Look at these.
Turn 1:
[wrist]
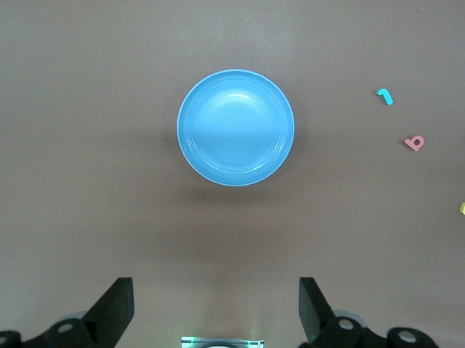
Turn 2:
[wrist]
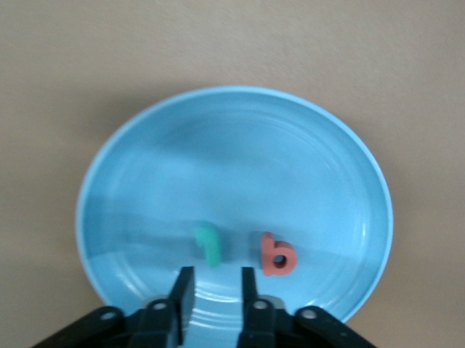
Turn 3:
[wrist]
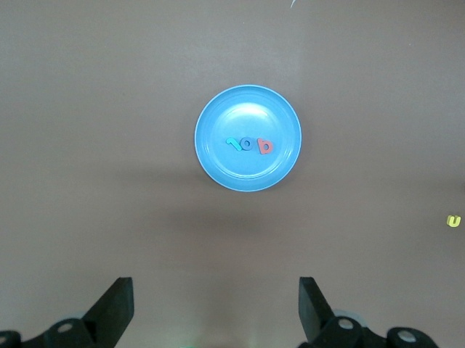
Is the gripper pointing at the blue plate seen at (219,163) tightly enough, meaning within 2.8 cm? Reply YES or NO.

NO

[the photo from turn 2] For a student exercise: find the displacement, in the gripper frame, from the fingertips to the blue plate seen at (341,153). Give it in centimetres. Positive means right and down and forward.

[7.6, -7.6, 1.5]

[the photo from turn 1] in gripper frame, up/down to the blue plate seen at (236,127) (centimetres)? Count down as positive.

-11.9

